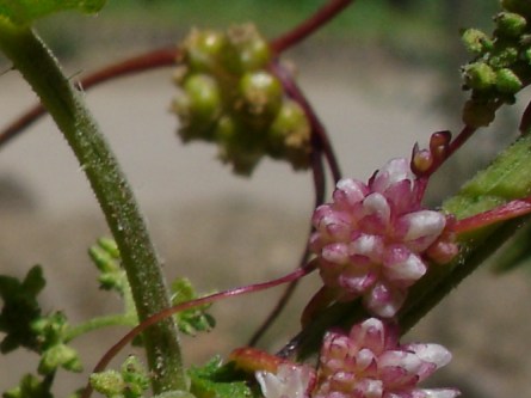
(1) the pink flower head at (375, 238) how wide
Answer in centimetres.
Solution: 1.0 cm.
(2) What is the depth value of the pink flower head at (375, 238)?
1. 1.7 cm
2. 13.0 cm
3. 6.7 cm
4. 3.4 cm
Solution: 2
